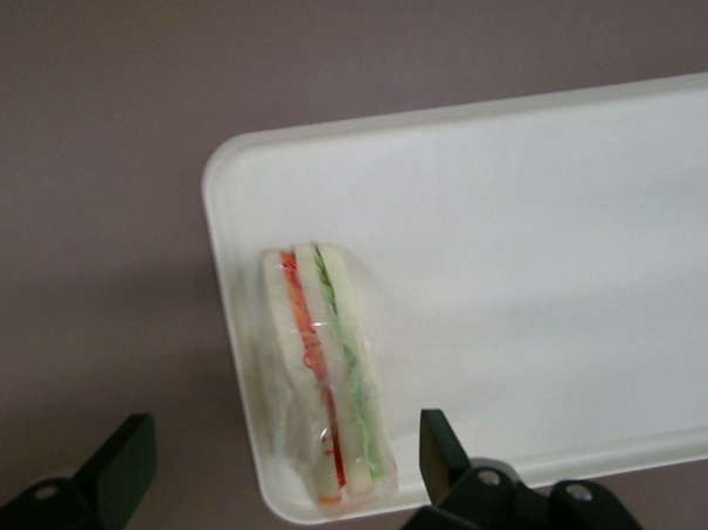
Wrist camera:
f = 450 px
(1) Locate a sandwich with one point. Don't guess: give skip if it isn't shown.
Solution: (x=321, y=376)
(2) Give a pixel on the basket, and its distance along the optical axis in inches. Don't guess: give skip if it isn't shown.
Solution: skip
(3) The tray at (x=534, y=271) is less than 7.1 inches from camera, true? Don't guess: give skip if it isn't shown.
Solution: nope
